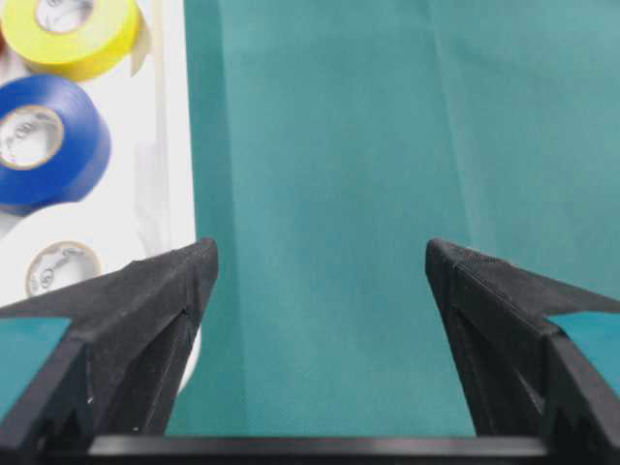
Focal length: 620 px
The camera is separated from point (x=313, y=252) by 12.0 inches.
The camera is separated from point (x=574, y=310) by 4.0 inches.
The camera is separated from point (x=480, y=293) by 4.7 inches.
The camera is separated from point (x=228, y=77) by 13.6 inches.
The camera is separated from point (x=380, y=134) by 12.8 inches.
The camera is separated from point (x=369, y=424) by 10.8 inches.
